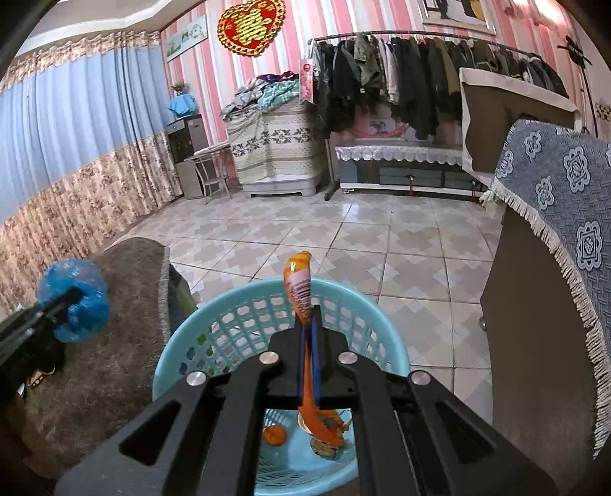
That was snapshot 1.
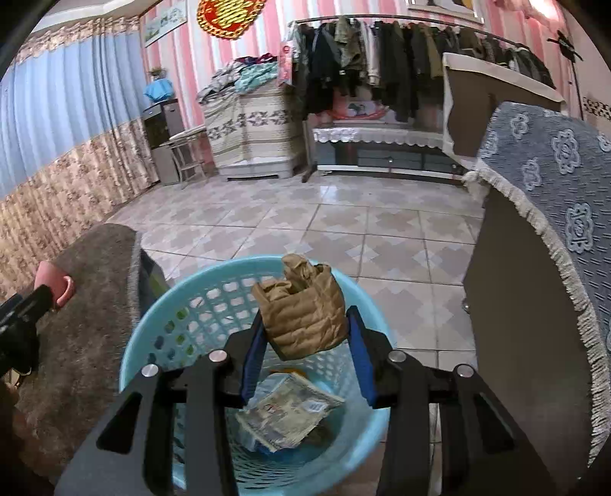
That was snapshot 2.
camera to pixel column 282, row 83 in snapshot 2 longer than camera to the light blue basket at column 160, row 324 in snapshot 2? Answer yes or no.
Yes.
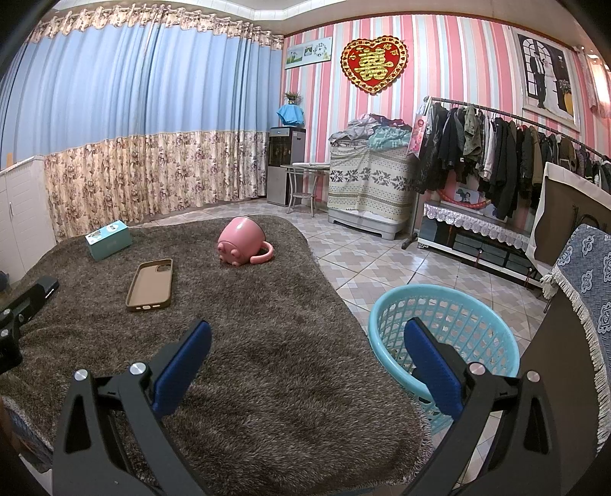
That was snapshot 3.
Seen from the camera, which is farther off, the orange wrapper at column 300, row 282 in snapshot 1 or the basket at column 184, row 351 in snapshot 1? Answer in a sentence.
That's the basket.
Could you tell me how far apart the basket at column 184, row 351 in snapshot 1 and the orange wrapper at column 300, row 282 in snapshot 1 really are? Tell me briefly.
About 20.5 cm, straight-line.
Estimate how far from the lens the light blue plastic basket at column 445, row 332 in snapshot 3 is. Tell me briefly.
38.3 cm from the camera.
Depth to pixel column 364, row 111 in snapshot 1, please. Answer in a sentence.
I'd estimate 162.5 cm.
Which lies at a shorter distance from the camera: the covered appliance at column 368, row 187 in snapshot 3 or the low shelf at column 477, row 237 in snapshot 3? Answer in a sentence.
It looks like the low shelf is nearer.
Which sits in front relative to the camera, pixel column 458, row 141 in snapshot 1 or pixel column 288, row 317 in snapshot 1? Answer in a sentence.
It looks like pixel column 288, row 317 in snapshot 1 is nearer.
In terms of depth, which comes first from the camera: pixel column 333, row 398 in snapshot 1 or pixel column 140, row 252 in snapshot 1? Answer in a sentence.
Pretty sure it's pixel column 333, row 398 in snapshot 1.
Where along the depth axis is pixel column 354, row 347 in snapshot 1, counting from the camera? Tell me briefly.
27.9 cm from the camera.
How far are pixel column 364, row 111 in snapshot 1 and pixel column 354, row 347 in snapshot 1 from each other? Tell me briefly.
187.6 cm or so.
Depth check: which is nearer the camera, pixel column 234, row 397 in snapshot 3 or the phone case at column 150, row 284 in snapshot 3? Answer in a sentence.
Pixel column 234, row 397 in snapshot 3 is nearer.
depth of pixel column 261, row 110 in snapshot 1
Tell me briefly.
Roughly 164.4 cm from the viewpoint.
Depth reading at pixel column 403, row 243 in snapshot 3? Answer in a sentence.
I'd say 195.0 cm.
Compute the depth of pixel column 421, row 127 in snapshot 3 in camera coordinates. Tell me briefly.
155.5 cm.
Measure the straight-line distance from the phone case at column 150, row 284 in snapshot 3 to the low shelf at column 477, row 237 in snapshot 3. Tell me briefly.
roughly 210.5 cm
